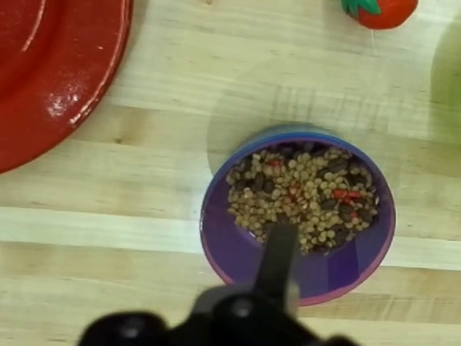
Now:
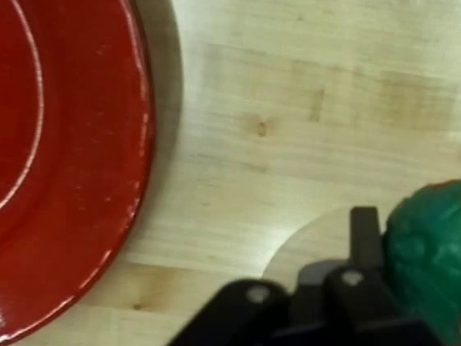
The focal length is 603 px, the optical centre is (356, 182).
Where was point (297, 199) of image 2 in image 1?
[237, 53]
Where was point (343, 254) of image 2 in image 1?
[273, 96]
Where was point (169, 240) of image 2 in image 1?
[143, 87]
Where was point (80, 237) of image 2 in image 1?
[78, 78]
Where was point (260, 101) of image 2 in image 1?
out of view
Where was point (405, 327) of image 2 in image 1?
on the gripper
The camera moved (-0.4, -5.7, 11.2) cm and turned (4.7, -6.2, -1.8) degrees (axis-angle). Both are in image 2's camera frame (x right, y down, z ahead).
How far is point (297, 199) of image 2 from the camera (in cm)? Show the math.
Match in image 1: (237, 53)
Lens distortion: small
With the camera's turn undone = (237, 53) rotated by (-4.7, 6.2, 1.8) degrees = (308, 103)
Parallax in y = 103 - 199 = -96 px
Pixels from centre = 103 - 182 = -79 px
Depth = (focal length * move down - pixels from centre * move ahead) / parallax = (603 * (-5.7) - (-79) * 11.2) / (-96) = (-3437.1 - (-884.8)) / (-96) = -2552.3 / (-96) = 26.6 cm
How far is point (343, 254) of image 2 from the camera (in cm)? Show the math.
Match in image 1: (273, 96)
Lens distortion: small
With the camera's turn undone = (273, 96) rotated by (-4.7, 6.2, 1.8) degrees = (341, 145)
Parallax in y = 145 - 254 = -109 px
Pixels from centre = 145 - 182 = -37 px
Depth = (focal length * move down - pixels from centre * move ahead) / parallax = (603 * (-5.7) - (-37) * 11.2) / (-109) = (-3437.1 - (-414.4)) / (-109) = -3022.7 / (-109) = 27.7 cm
